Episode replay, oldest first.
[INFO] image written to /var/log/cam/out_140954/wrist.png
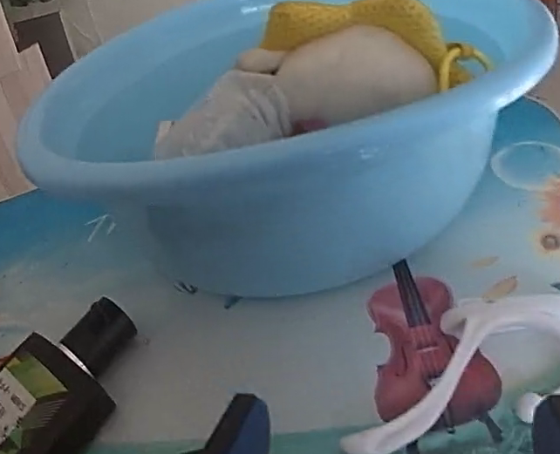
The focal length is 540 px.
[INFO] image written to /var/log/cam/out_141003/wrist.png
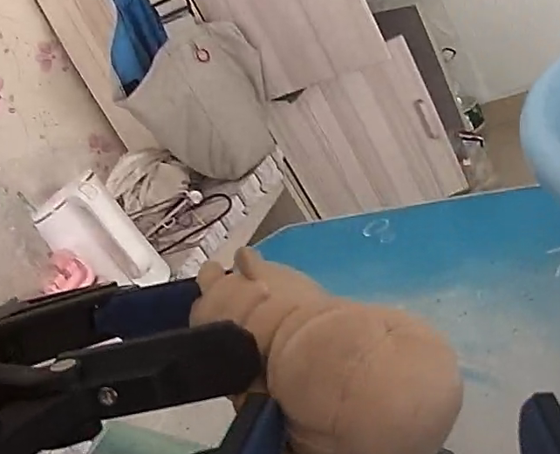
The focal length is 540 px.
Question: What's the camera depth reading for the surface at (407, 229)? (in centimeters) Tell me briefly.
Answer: 35.4 centimetres from the camera.

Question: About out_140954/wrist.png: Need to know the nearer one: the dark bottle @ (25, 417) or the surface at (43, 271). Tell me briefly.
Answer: The dark bottle @ (25, 417) sits closer.

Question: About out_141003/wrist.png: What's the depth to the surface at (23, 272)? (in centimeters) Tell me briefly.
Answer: I'd estimate 104.2 centimetres.

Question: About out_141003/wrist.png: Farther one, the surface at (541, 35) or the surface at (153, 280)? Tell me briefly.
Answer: the surface at (541, 35)

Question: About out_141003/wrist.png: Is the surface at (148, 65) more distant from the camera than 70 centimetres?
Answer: yes

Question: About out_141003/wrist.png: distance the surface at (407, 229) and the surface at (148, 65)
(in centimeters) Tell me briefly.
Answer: Around 79.9 centimetres, point to point.

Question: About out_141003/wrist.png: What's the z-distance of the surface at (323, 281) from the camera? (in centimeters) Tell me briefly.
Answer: 35.8 centimetres or so.

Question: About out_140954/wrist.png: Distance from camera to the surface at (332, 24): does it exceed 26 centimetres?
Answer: no

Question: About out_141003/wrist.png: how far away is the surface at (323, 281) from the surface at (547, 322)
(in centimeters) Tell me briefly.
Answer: I'd say 16.7 centimetres.

